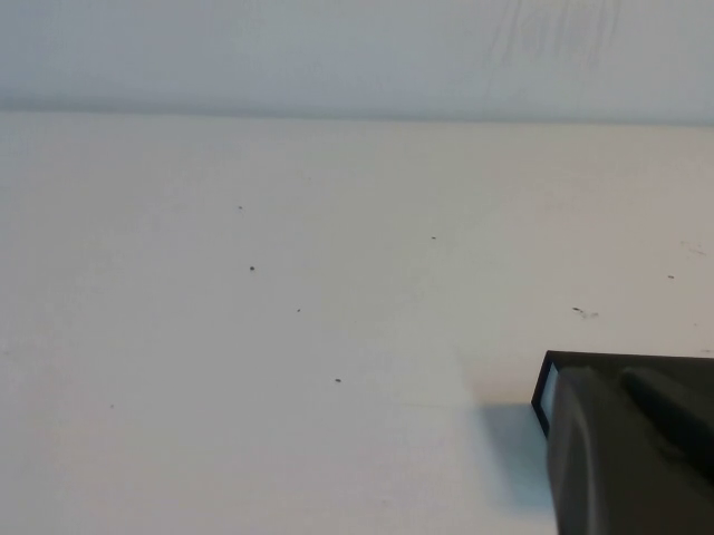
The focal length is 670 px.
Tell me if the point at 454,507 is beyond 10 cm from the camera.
yes

